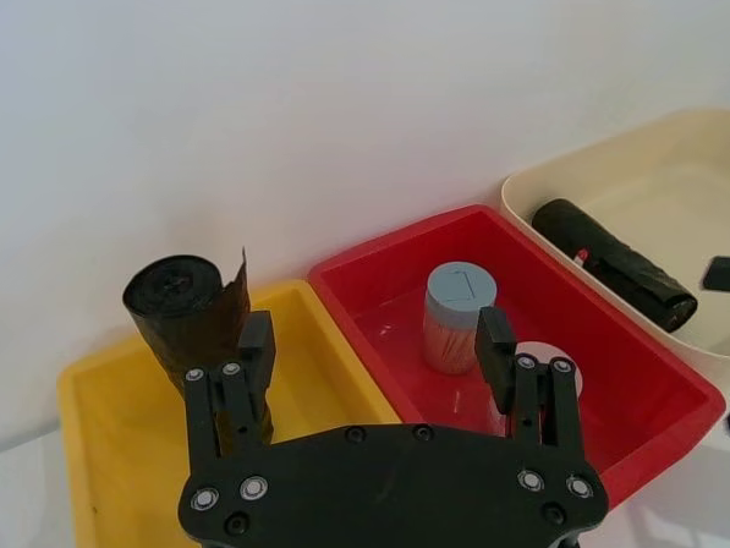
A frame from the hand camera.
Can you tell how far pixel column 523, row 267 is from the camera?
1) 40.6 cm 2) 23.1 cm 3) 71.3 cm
1
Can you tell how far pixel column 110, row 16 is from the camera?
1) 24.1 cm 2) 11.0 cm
1
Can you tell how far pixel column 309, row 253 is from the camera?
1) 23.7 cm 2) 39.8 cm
2
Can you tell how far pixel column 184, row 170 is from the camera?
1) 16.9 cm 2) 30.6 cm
2
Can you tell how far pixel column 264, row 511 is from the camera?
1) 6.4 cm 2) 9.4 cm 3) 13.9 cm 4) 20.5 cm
2
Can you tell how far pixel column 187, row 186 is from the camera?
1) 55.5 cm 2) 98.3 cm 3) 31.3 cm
3
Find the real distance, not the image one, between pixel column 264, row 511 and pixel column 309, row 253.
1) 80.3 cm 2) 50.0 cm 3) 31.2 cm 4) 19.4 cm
3
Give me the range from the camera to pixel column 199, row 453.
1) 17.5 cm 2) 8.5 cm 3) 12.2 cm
3
